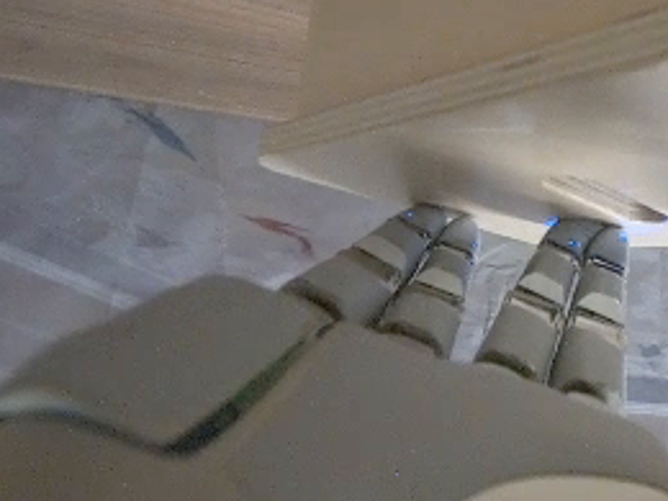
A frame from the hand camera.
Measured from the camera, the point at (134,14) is 0.283 m away.
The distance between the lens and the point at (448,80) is 0.089 m.
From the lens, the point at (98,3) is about 0.282 m away.
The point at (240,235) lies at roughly 0.512 m from the camera.
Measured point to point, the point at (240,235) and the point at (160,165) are 0.076 m apart.
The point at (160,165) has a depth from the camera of 0.517 m.
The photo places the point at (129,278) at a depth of 0.513 m.
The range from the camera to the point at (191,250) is 0.513 m.
